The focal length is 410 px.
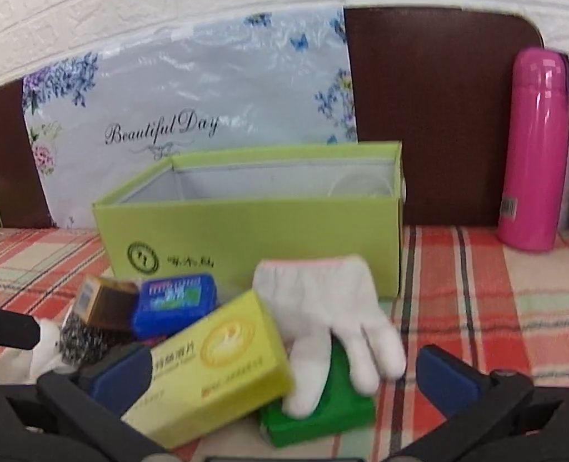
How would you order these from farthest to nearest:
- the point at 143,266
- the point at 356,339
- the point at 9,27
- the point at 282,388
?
the point at 9,27 → the point at 143,266 → the point at 356,339 → the point at 282,388

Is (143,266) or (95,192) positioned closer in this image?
(143,266)

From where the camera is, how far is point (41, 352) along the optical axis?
27.4 centimetres

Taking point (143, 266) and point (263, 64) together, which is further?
point (263, 64)

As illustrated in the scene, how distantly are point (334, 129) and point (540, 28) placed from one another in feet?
0.883

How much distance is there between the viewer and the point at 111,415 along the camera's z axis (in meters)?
0.068

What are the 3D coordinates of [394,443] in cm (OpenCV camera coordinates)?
(6.2, 11.9, 20.4)

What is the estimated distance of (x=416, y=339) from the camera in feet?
0.929

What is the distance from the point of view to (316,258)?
32.1cm

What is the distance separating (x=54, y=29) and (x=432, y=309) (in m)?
0.614

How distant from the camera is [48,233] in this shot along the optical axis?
0.579m

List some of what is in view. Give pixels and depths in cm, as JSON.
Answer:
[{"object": "yellow medicine box", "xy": [219, 365], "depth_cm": 20.6}, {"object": "green box", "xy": [259, 230], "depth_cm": 32.4}, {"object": "floral bag", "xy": [192, 109], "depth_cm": 47.0}]

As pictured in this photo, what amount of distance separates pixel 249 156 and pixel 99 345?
272 millimetres

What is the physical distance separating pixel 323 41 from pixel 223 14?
130 millimetres

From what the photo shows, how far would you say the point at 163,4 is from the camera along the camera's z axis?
1.469ft

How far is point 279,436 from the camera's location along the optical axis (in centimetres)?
20.6

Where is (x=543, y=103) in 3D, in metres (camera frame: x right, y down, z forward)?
(0.238, -0.121, 0.315)

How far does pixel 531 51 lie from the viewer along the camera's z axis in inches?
12.53
